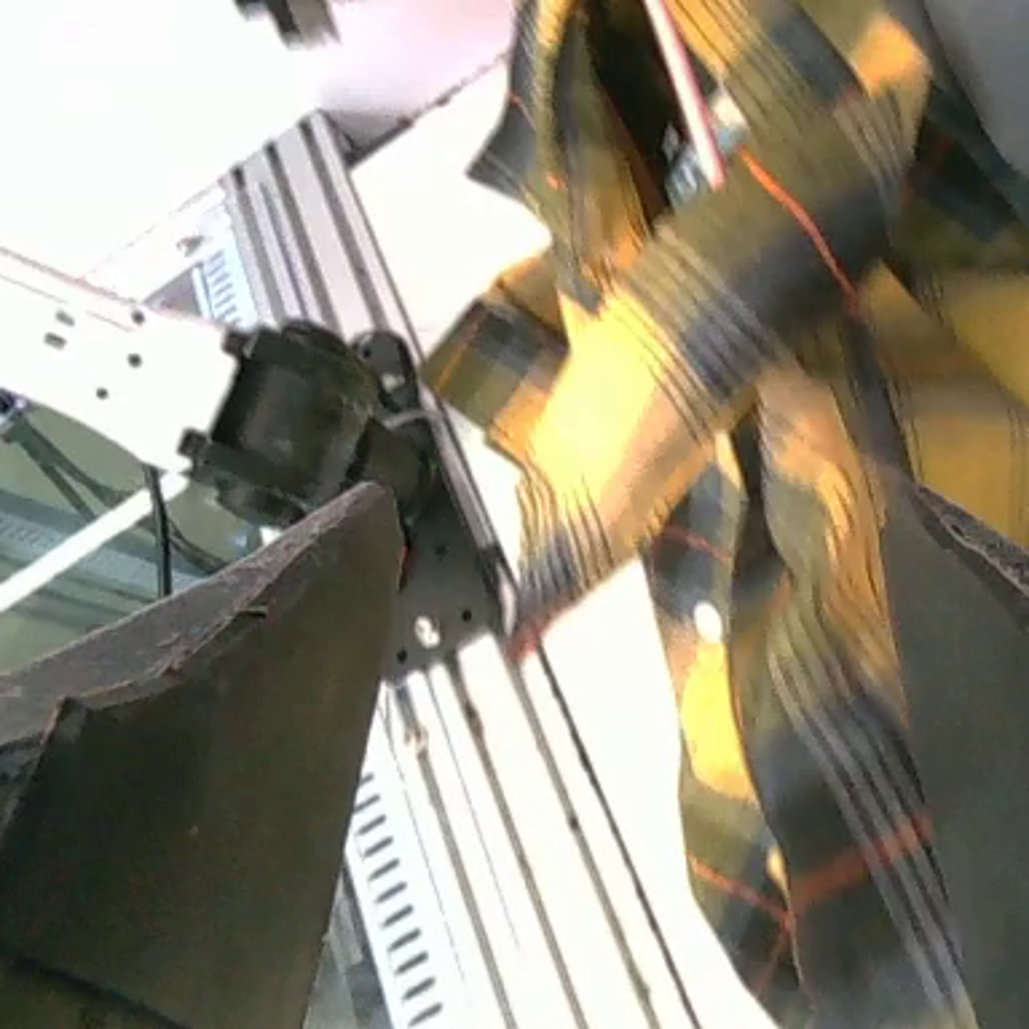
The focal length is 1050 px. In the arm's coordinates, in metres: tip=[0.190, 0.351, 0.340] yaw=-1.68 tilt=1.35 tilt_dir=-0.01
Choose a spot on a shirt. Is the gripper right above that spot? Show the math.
Shirt: pixel (711, 379)
Where the gripper would land: (939, 742)
Offset right in the picture: about -0.006 m
Offset up in the picture: about 0.044 m
Picture right, in the arm's axes = (cos(yaw), sin(yaw)) = (cos(-1.68), sin(-1.68)) = (-0.109, -0.994)
Picture up, in the arm's axes = (-sin(yaw), cos(yaw)) = (0.994, -0.109)
Move = offset right * picture right + offset up * picture up = -0.006 * (-0.109, -0.994) + 0.044 * (0.994, -0.109) = (0.044, 0.001) m
Goal = tip + move = (0.190, 0.351) + (0.044, 0.001) = (0.234, 0.352) m
Length of the move = sqrt(0.044^2 + 0.001^2) = 0.044 m
Lined up (within 0.02 m)? 0.044 >= 0.02, so no
